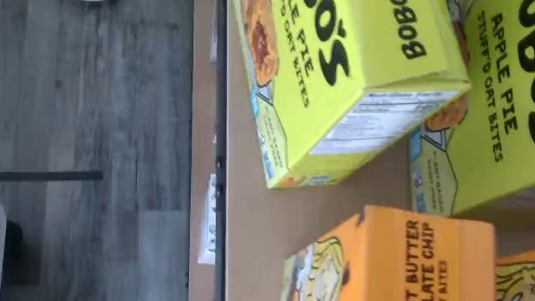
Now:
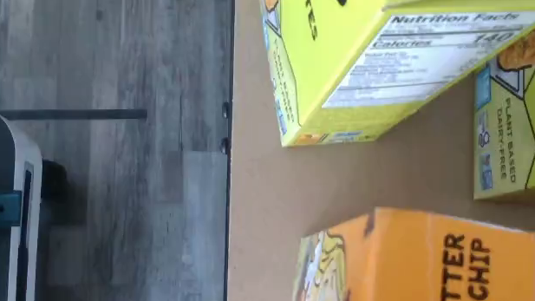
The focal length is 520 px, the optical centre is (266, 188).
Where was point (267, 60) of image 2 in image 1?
[254, 122]
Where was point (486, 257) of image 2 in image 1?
[431, 233]
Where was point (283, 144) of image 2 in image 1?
[269, 186]
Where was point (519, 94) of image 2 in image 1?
[442, 147]
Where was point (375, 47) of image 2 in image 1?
[353, 111]
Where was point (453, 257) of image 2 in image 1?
[412, 233]
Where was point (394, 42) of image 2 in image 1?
[366, 108]
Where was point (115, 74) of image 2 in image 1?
[73, 138]
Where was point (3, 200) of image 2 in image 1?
out of view
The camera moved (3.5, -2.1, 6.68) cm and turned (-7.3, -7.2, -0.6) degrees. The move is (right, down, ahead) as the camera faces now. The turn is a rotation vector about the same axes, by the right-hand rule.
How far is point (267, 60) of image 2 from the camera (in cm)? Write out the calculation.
Same point in image 1: (254, 122)
Lens distortion: small
Without the rotation = (254, 122) rotated by (7.3, 7.2, 0.6) degrees = (321, 53)
Parallax in x = 321 - 267 = 54 px
Pixels from centre = 321 - 266 = 55 px
Depth = (focal length * move right - pixels from centre * move ahead) / parallax = (520 * 3.5 - 55 * 6.68) / 54 = (1820 - 367.4) / 54 = 1452.6 / 54 = 26.9 cm
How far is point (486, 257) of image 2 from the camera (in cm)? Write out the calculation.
Same point in image 1: (431, 233)
Lens distortion: small
Without the rotation = (431, 233) rotated by (7.3, 7.2, 0.6) degrees = (506, 169)
Parallax in y = 169 - 257 = -88 px
Pixels from centre = 169 - 188 = -19 px
Depth = (focal length * move down - pixels from centre * move ahead) / parallax = (520 * (-2.1) - (-19) * 6.68) / (-88) = (-1092 - (-126.92)) / (-88) = -965.08 / (-88) = 11.0 cm
